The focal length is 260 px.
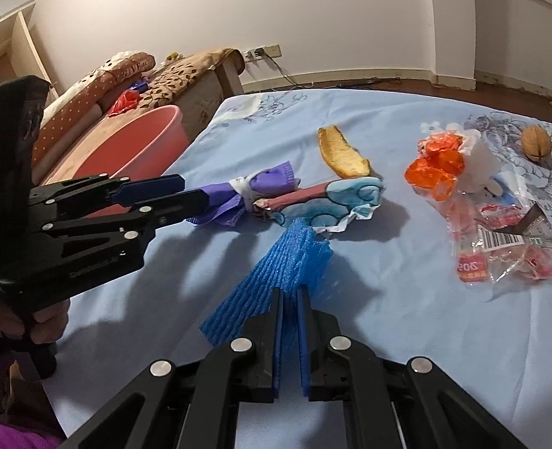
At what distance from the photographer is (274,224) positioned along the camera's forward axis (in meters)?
0.19

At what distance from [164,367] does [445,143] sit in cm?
19.3

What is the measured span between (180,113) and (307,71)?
152.7cm

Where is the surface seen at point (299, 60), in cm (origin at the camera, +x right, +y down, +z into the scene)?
(14.0, -108.8, 147.9)

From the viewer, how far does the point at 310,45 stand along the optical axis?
4.506 ft

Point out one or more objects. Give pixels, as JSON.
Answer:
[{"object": "clear wrappers", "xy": [504, 250]}, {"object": "blue foam net", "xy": [288, 263]}]

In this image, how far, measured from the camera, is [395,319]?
122 mm

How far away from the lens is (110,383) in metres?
0.13

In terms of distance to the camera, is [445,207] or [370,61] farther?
[370,61]

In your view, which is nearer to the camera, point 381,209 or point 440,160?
point 440,160

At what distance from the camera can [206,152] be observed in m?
0.28

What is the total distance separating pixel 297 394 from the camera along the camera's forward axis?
111mm

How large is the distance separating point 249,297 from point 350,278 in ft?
0.20

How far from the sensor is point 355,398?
0.05m

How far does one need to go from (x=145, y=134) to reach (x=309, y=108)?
303mm

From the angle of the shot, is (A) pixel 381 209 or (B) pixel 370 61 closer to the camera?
(A) pixel 381 209

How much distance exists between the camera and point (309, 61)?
1467 mm

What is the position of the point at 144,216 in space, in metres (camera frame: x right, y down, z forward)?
(-0.072, -0.005, 0.130)
